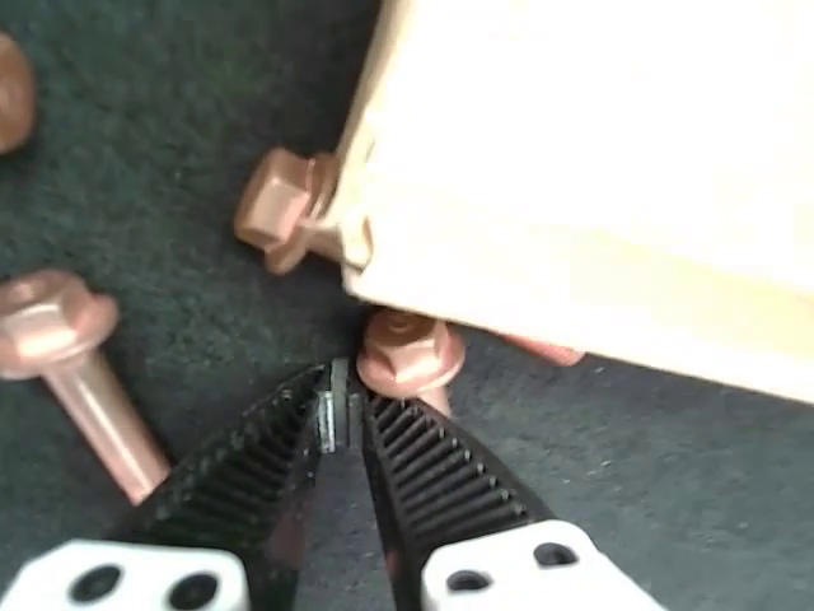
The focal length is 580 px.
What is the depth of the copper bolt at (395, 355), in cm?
11.4
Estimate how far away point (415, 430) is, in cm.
10.9
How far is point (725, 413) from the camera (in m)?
0.142
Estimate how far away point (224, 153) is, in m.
0.108
